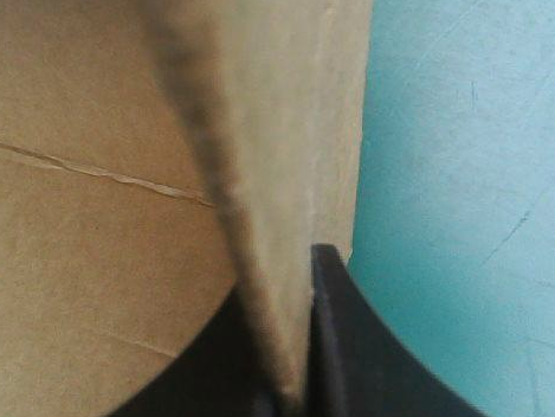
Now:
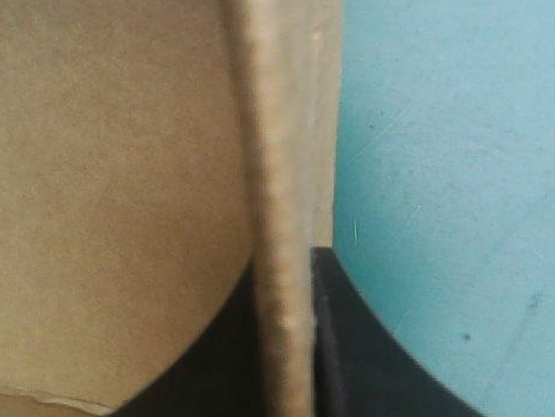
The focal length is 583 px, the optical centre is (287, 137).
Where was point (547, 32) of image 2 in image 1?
out of view
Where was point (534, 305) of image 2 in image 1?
out of view
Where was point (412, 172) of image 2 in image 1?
out of view
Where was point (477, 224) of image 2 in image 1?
out of view
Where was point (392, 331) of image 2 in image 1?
[528, 205]
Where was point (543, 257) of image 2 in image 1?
out of view
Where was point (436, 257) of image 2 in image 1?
out of view
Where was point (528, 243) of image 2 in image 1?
out of view
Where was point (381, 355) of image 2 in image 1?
on the gripper
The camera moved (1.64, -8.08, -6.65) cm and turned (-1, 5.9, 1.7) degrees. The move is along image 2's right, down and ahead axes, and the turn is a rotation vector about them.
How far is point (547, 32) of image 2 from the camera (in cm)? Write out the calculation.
Same point in image 1: out of view, so can't triangulate
Depth by eye ~ 31.3 cm
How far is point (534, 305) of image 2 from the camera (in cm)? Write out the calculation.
Same point in image 1: out of view, so can't triangulate
Depth by eye ~ 29.8 cm
